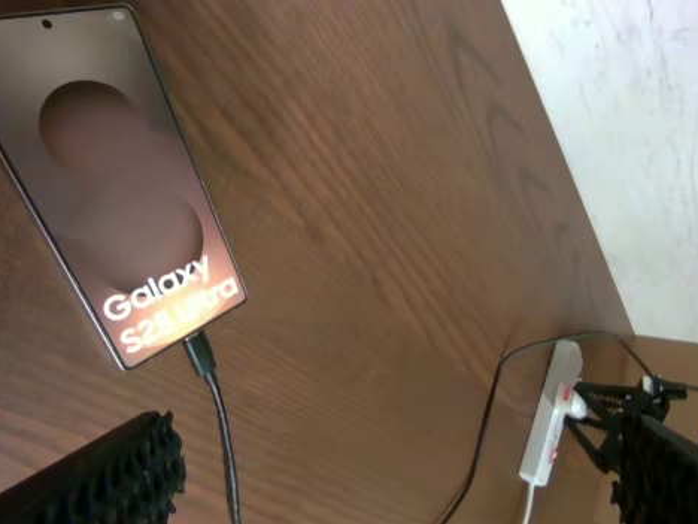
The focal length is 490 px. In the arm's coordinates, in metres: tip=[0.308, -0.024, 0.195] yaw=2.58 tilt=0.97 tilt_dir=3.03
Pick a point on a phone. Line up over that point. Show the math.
Phone: pixel (55, 73)
Spot straight below the gripper: (43, 314)
Error right in the image: about 0.007 m
Error up in the image: about 0.106 m
Image right, in the arm's axes = (cos(yaw), sin(yaw)) = (cos(2.58), sin(2.58)) = (-0.846, 0.533)
Image up, in the arm's axes = (-sin(yaw), cos(yaw)) = (-0.533, -0.846)
Move = error right * image right + error up * image up = 0.007 * (-0.846, 0.533) + 0.106 * (-0.533, -0.846) = (-0.062, -0.086) m
Goal = tip + move = (0.308, -0.024) + (-0.062, -0.086) = (0.246, -0.110) m
Distance to move = sqrt((-0.062)^2 + (-0.086)^2) = 0.106 m
Lined up before moving (within 0.02 m)? 0.106 >= 0.02, so no
